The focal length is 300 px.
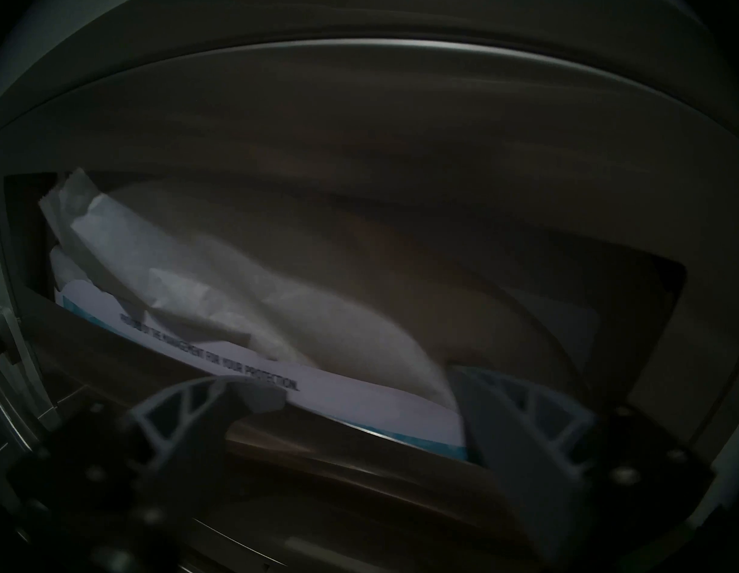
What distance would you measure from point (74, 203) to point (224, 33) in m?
0.087

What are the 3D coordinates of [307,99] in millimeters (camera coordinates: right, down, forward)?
(-14, -42, 62)

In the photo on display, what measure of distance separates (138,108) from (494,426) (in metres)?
0.141

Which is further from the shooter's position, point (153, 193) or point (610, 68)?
point (153, 193)

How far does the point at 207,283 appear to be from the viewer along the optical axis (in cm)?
10.7

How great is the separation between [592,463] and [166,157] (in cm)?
13.3

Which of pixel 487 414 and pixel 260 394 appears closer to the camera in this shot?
pixel 487 414

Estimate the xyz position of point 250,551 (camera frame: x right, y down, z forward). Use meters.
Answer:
(-0.080, 0.181, 0.166)

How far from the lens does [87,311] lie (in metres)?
0.144

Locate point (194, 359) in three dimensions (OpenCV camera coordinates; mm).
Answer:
(-80, 33, 127)

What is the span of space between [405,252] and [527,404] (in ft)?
0.189

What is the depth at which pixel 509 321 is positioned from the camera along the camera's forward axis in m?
0.098

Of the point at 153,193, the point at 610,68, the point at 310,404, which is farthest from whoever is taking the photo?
the point at 310,404

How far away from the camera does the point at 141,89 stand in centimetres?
7.1

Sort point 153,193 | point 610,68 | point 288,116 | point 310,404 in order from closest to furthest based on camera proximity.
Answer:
1. point 610,68
2. point 288,116
3. point 153,193
4. point 310,404

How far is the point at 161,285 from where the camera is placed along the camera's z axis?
4.11 inches

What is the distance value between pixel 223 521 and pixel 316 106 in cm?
25.3

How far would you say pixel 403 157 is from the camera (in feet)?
0.201

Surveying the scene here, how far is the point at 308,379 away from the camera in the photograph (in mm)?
113

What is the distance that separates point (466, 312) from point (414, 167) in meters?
0.056

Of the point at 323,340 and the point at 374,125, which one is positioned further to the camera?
the point at 323,340

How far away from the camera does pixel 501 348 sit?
100 mm

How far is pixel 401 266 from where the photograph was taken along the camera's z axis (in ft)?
0.326
